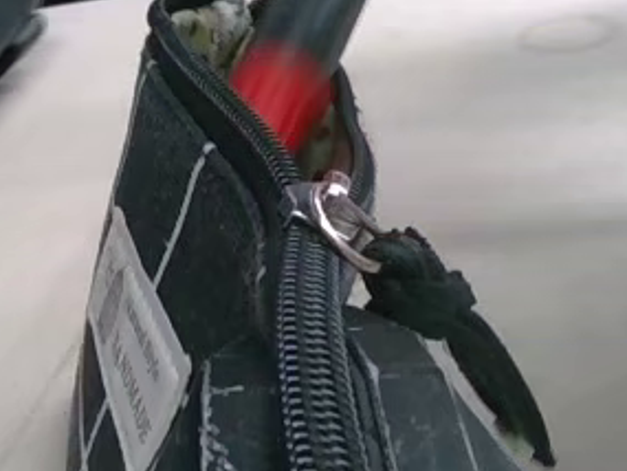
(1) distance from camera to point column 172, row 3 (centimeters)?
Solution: Somewhere near 16.3cm.
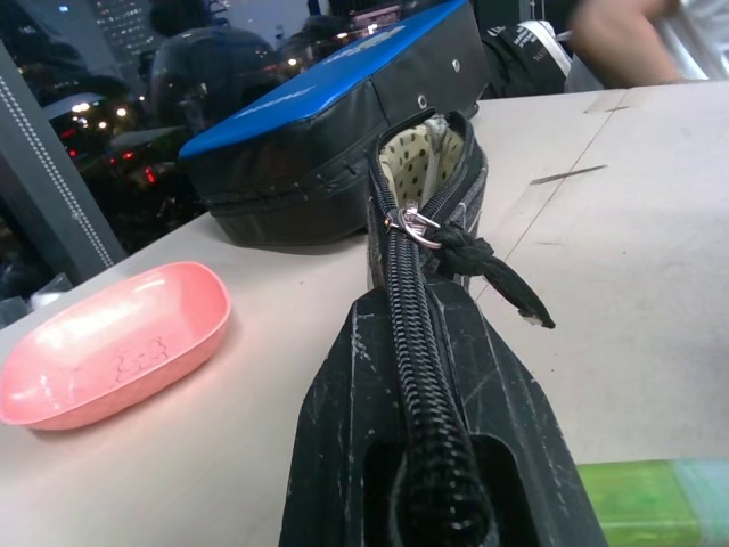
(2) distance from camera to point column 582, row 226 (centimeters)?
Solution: Somewhere near 33.2cm.
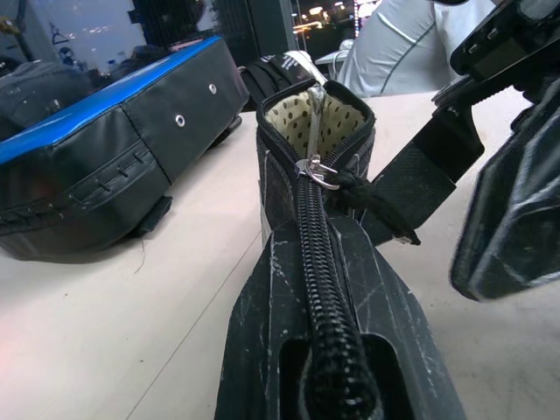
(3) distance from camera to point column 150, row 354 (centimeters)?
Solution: Somewhere near 21.6cm.
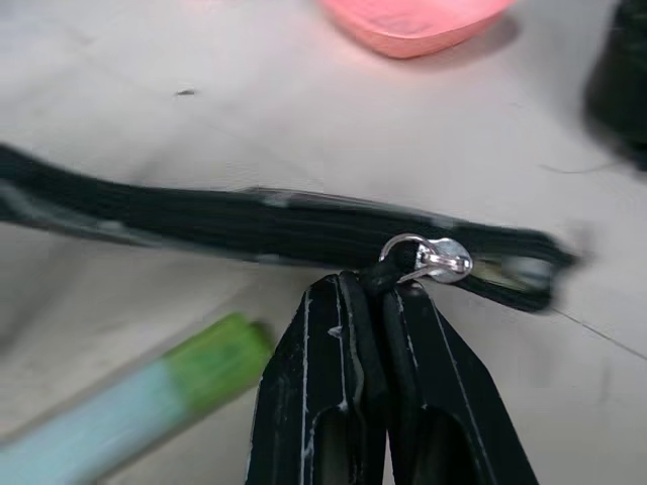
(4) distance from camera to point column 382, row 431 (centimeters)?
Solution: Somewhere near 6.3cm.
